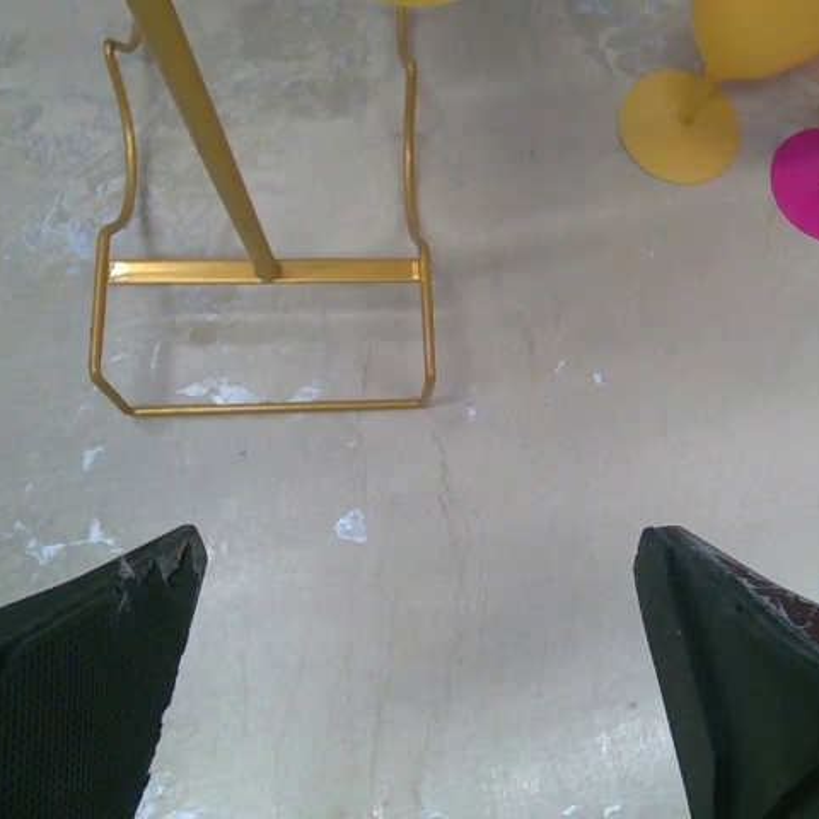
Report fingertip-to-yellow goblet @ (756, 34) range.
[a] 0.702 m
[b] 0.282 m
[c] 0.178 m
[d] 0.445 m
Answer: b
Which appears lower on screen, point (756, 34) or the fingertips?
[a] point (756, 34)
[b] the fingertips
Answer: b
